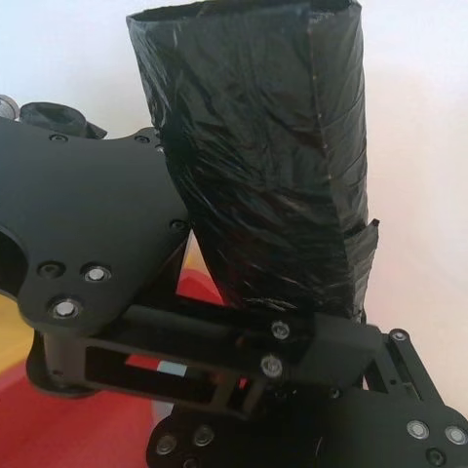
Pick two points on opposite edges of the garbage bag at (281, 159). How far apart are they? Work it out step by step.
Physical size ≈ 4.5 cm
Edges: (168, 168), (366, 154)
Size in pixels = √((366 − 168)² + (168 − 154)²) = 198 px
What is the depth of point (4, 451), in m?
0.226
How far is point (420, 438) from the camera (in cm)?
9.6
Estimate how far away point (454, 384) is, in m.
0.267
